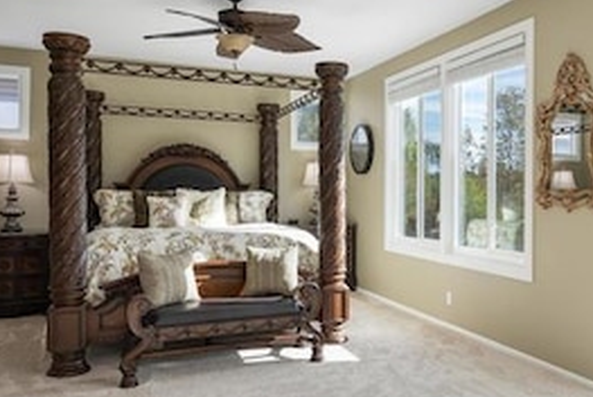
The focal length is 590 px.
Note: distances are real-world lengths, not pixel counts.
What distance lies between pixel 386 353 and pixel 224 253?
5.12 feet

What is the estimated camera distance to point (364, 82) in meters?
6.98

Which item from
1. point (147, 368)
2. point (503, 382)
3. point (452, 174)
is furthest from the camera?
point (452, 174)

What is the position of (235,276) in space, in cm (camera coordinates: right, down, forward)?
(-45, 64, 502)

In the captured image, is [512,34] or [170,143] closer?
[512,34]

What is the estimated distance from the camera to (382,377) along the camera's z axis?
3.89 m

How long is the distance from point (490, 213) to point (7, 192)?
16.1 feet

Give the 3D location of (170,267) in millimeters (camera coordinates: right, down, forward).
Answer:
(-829, 474, 4312)

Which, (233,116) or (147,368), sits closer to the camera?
(147,368)

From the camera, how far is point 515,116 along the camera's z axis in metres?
4.42

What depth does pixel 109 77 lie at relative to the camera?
6.96 meters

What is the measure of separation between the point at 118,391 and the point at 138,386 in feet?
0.41

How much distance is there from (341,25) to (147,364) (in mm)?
3148

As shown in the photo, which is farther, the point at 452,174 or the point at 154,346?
the point at 452,174

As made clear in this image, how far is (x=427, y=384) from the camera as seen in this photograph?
3710 millimetres

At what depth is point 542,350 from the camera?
3964 millimetres

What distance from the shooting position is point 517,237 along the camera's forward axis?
14.5 feet

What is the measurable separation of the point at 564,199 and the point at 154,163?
15.2ft

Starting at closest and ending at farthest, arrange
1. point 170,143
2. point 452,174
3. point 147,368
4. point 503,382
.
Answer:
point 503,382, point 147,368, point 452,174, point 170,143

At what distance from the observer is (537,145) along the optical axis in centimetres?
398

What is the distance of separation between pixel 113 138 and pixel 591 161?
520 cm

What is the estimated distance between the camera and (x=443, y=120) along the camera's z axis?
5316 millimetres

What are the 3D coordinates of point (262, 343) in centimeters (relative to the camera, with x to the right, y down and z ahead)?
(-21, 109, 455)
